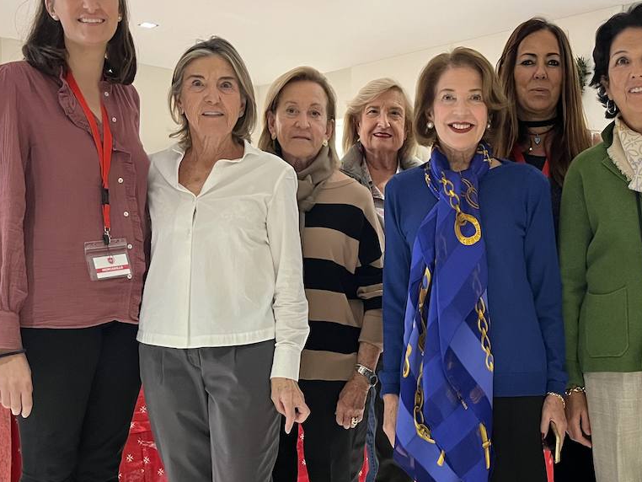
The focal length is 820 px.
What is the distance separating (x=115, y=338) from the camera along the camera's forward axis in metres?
2.04

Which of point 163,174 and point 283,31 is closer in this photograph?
point 163,174

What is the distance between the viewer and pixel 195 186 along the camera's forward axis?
2.09m

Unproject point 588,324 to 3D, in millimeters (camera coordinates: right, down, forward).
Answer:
(581, 179, 1738)

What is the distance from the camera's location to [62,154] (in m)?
2.01

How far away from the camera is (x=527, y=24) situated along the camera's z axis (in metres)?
2.11

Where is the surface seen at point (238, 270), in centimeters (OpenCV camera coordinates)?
(-20, 7, 201)

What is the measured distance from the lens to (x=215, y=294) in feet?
6.54

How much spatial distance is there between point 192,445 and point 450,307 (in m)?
0.78

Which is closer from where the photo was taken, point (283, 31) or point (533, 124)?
point (533, 124)

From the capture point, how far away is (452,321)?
1683 millimetres

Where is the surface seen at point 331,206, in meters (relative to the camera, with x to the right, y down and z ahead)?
(0.03, -0.09, 2.30)

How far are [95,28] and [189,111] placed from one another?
28cm

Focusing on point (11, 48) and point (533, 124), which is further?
point (11, 48)

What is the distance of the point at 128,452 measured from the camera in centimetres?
306

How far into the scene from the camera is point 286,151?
7.96ft

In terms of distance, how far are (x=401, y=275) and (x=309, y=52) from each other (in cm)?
584

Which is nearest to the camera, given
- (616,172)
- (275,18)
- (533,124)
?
(616,172)

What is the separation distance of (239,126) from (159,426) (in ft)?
2.58

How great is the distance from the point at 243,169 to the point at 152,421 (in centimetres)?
68

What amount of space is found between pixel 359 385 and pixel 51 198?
901mm

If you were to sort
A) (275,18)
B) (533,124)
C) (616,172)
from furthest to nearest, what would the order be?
1. (275,18)
2. (533,124)
3. (616,172)

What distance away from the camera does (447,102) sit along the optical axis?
1825 mm
